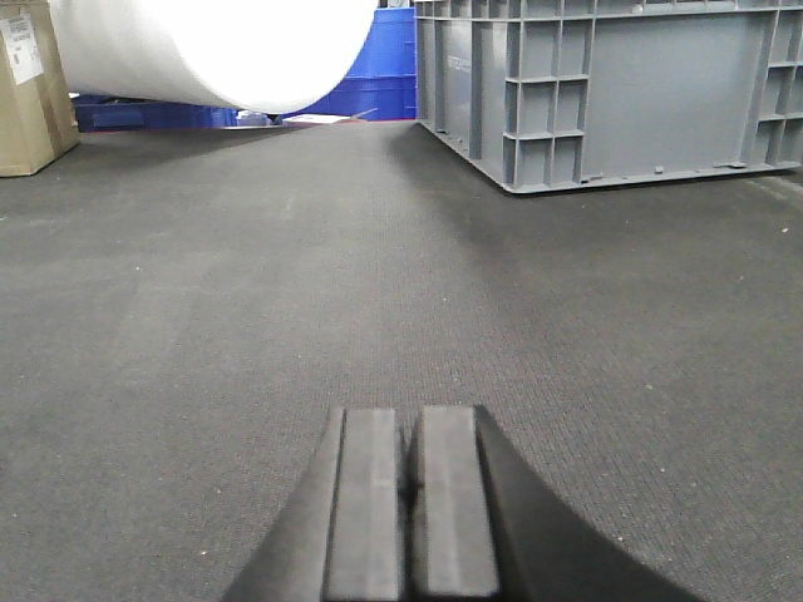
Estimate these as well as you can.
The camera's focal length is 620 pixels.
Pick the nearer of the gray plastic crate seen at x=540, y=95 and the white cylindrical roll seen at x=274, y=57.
The gray plastic crate.
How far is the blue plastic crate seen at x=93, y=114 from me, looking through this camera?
130.4 cm.
